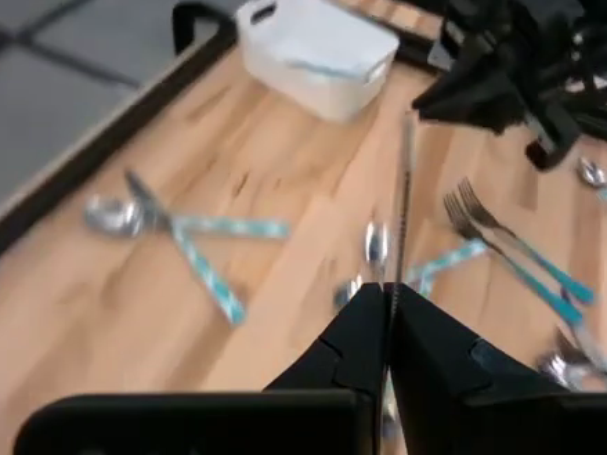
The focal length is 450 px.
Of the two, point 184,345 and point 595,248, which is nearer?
point 184,345

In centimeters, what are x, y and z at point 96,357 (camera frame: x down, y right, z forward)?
(11.0, -17.5, 39.5)

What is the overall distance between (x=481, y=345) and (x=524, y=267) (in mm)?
485

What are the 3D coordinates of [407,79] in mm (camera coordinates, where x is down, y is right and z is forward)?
(-231, 162, 685)

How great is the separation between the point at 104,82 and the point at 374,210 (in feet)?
5.33

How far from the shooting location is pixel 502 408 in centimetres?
4.6

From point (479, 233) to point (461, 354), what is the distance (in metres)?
0.49

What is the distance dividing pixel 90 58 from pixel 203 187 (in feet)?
5.48

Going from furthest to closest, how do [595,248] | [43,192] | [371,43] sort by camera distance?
1. [371,43]
2. [595,248]
3. [43,192]

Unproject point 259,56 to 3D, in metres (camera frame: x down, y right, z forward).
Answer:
(-0.229, -0.058, 0.603)

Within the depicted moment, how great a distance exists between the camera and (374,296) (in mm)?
96

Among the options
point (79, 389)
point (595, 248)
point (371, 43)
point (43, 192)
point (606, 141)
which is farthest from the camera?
point (606, 141)

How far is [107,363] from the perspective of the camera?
39.4cm

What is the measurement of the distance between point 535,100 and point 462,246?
19.9 centimetres

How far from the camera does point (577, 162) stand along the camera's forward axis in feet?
2.04

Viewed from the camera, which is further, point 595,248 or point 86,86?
point 86,86

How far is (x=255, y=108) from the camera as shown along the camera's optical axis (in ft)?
1.98

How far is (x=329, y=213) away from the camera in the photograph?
1.687 ft

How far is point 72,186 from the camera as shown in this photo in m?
0.49

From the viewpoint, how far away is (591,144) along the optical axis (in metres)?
0.65

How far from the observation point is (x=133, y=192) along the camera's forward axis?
498 mm

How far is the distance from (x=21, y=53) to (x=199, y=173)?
1755 mm

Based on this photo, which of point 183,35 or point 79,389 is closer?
point 79,389
